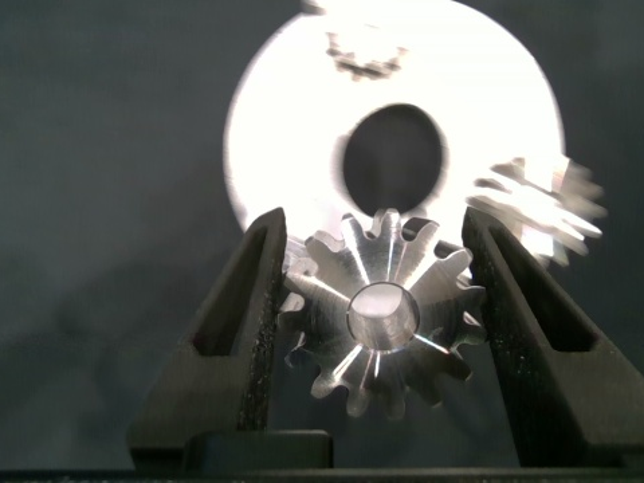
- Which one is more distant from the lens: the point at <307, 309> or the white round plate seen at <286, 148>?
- the white round plate seen at <286, 148>
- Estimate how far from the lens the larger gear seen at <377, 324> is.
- 10.0cm
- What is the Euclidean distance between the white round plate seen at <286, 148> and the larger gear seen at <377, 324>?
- 10.9cm
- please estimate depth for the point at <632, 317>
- 19.8cm
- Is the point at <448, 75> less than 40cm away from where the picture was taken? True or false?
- true
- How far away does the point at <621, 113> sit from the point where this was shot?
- 18.4cm
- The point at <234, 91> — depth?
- 18.7cm
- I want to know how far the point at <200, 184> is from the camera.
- 19.4cm
